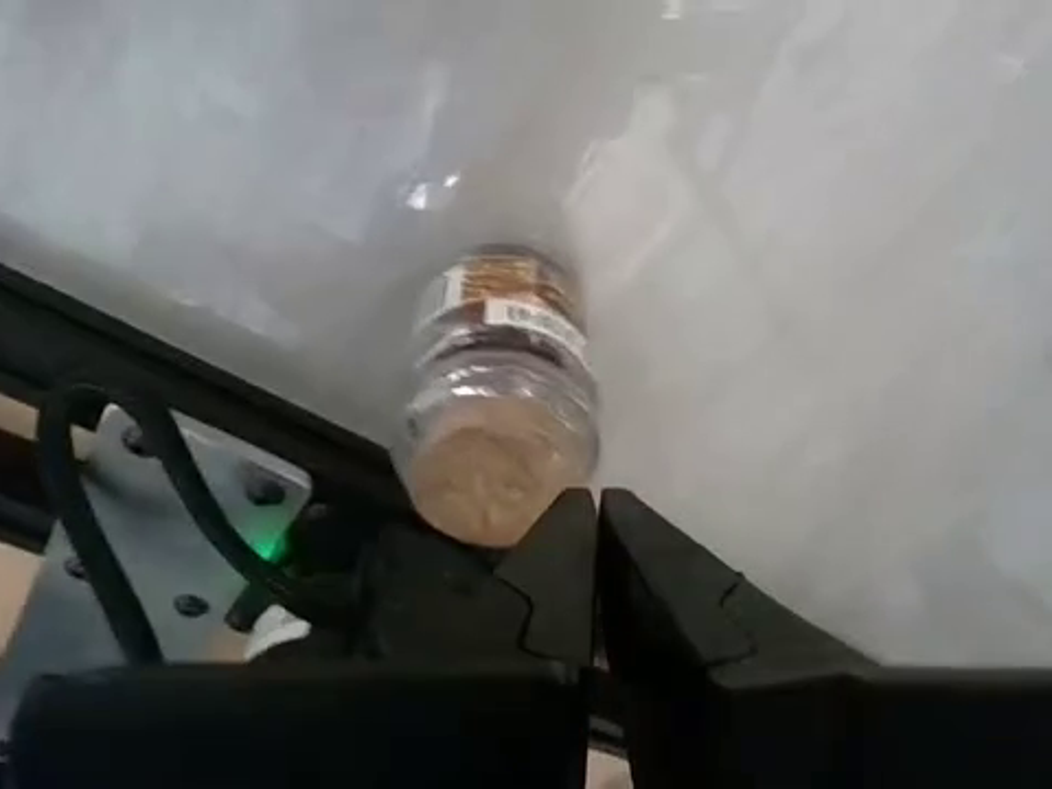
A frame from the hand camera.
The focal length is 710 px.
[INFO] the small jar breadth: 1.3 in
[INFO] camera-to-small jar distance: 4.7 in
